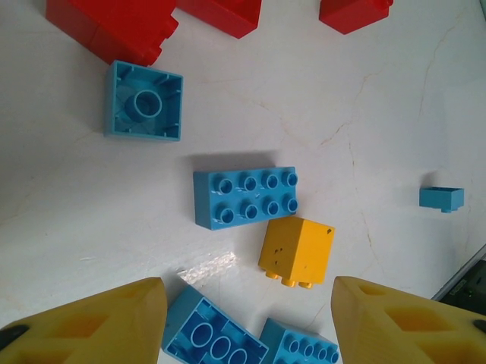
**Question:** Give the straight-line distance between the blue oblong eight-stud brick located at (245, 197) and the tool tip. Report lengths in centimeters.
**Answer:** ~8.3 centimeters

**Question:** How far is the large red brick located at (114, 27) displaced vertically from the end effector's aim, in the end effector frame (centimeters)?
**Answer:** up by 7.7 centimeters

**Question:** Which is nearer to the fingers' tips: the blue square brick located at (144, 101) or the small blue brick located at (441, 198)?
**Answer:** the blue square brick

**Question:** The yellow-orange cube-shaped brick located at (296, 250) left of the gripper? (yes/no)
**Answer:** no

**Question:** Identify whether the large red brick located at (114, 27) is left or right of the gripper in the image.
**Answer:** left

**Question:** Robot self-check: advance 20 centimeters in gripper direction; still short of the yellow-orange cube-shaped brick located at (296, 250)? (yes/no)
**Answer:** no

